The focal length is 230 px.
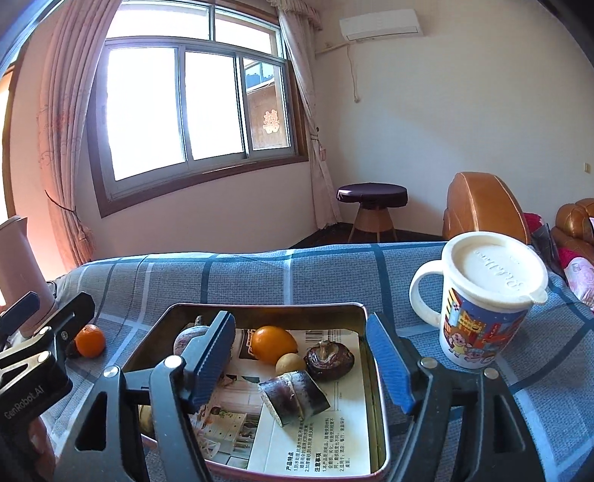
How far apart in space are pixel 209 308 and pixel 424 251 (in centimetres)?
24.8

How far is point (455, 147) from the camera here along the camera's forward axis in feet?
5.369

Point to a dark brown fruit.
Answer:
(329,360)

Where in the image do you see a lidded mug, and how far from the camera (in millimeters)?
(482,300), 112 millimeters

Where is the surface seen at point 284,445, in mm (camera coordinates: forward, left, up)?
(115, 9, -142)

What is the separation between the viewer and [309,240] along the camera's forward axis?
2.268m

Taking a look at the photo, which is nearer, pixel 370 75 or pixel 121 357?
pixel 121 357

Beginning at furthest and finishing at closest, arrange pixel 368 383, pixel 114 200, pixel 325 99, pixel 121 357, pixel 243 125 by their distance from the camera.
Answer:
pixel 325 99 → pixel 243 125 → pixel 114 200 → pixel 121 357 → pixel 368 383

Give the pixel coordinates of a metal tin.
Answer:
(376, 376)

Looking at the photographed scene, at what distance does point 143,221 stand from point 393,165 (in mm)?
2125

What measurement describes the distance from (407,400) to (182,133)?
5.167 feet

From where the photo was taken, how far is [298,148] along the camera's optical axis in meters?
2.121

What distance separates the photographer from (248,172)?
5.426 ft

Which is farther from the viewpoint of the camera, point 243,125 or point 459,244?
point 243,125

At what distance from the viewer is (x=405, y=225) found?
2.204 m

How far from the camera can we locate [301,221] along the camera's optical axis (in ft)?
7.356

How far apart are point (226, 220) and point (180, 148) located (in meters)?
0.588

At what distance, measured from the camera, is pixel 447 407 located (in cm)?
4.4

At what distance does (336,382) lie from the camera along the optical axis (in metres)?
0.166

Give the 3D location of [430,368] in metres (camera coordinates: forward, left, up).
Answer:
(0.063, -0.047, -0.045)

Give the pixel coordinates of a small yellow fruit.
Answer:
(290, 364)
